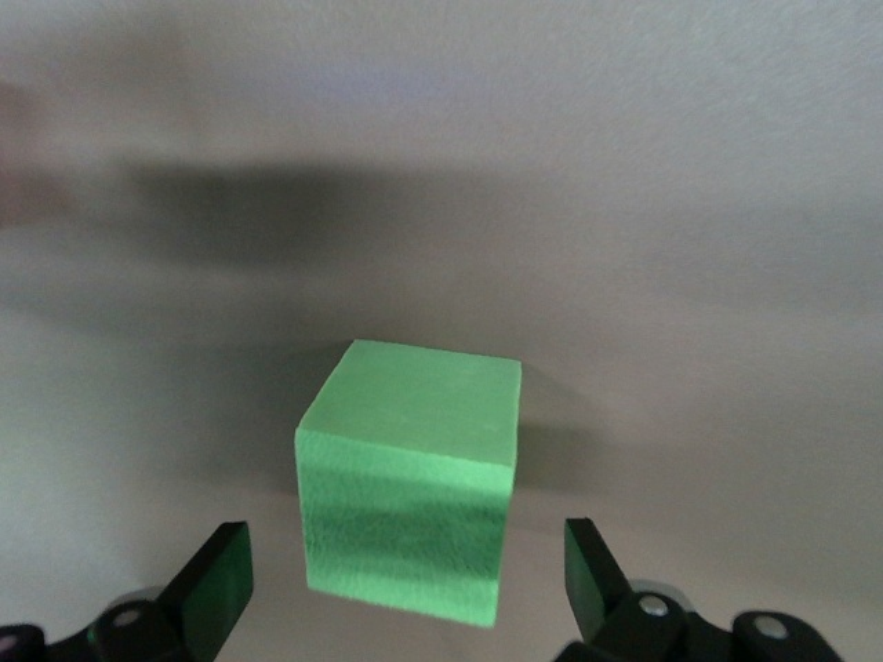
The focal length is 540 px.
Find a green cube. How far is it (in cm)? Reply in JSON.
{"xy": [406, 440], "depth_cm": 13.5}
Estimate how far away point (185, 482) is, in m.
0.231
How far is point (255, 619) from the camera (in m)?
0.263
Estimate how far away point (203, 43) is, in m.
0.160
